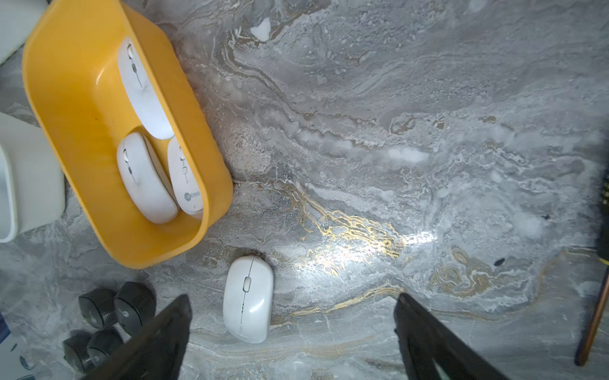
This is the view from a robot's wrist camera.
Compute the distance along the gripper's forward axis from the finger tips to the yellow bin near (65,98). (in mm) Approx. 207 mm
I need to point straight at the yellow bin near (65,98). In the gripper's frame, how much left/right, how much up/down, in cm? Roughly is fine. 28 cm to the left, 6 cm up
